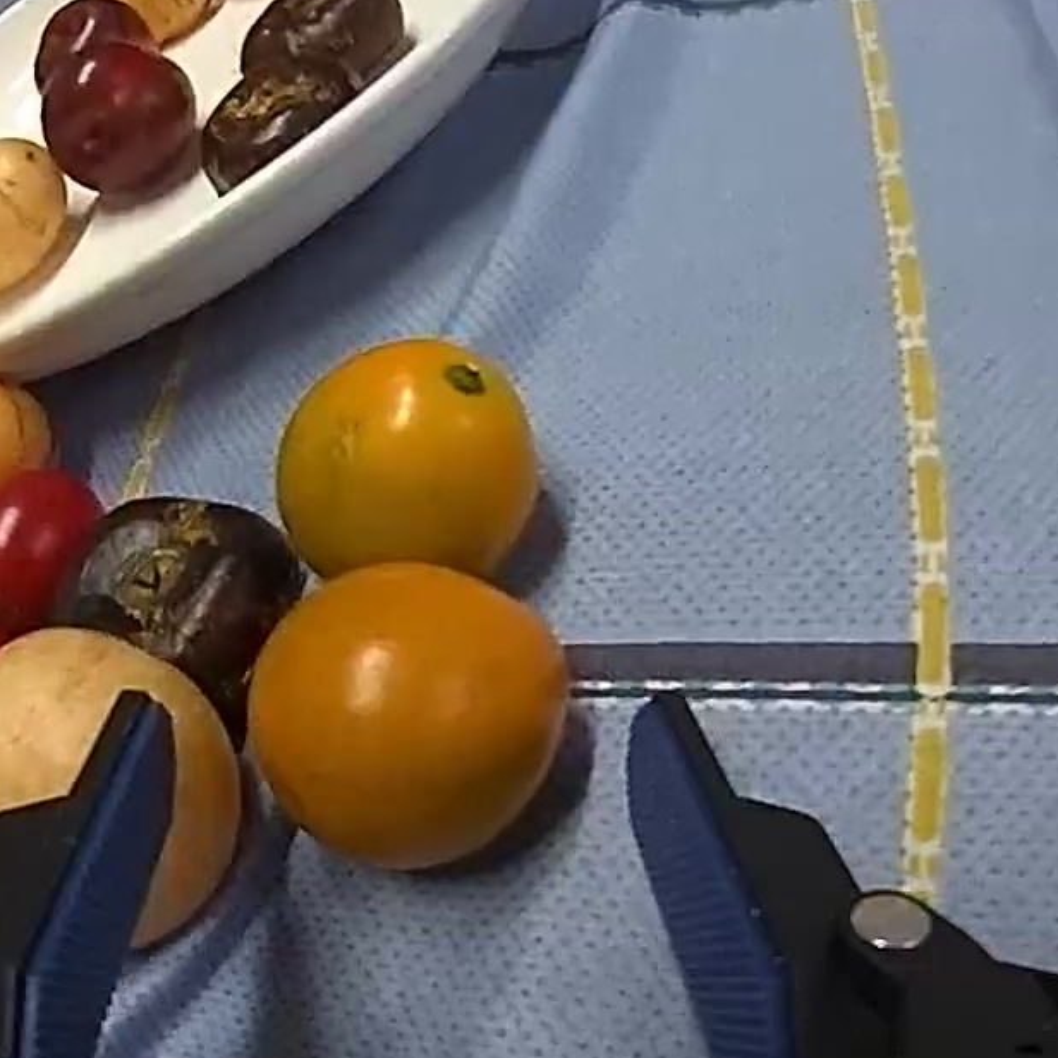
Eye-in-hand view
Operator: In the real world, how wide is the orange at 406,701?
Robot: I'd put it at 3.7 cm.
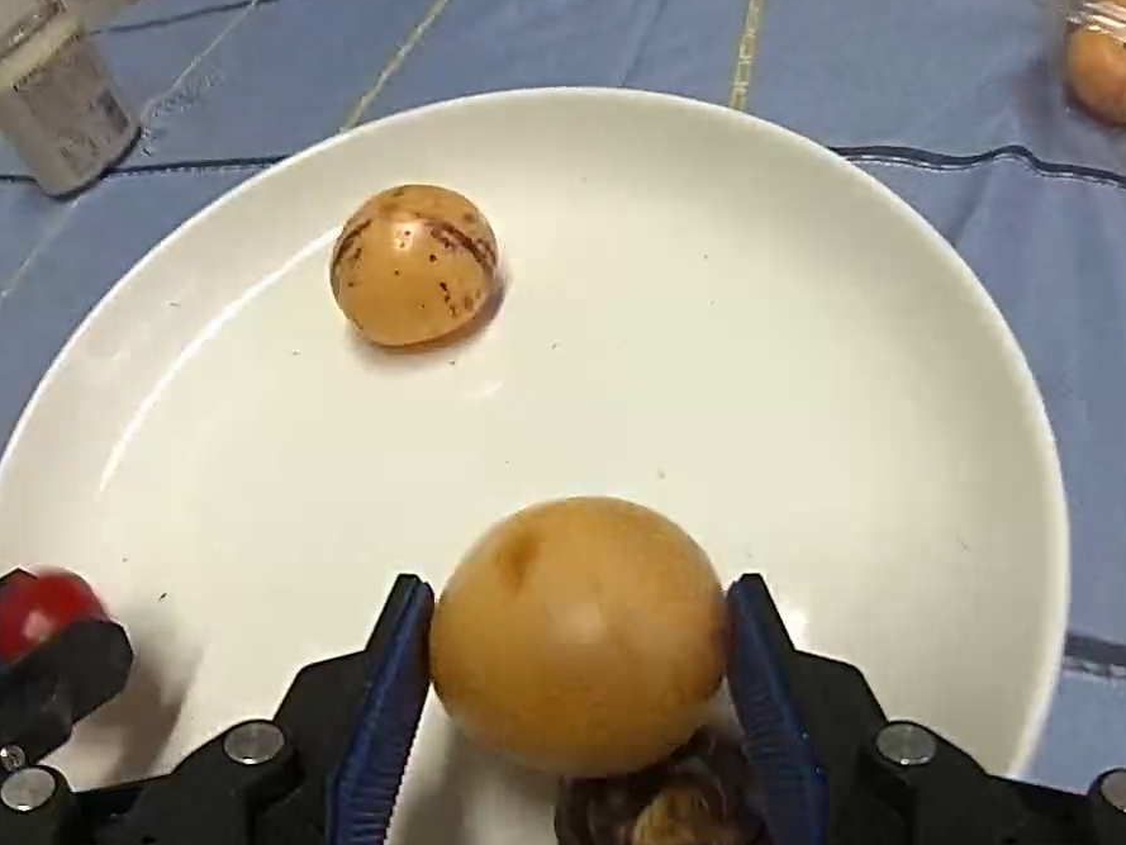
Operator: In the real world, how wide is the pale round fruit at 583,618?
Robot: I'd put it at 4.1 cm.
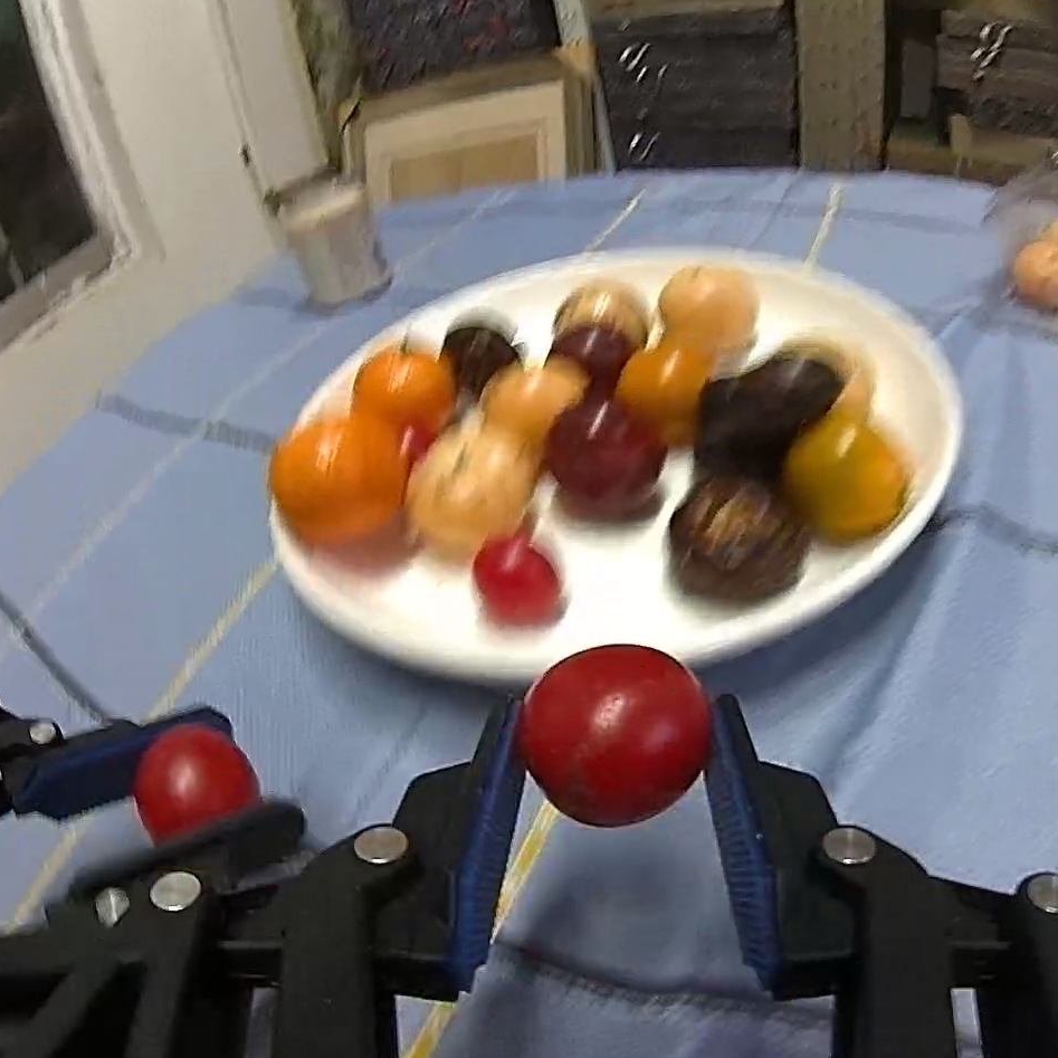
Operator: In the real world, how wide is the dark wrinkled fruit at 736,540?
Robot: I'd put it at 4.0 cm.
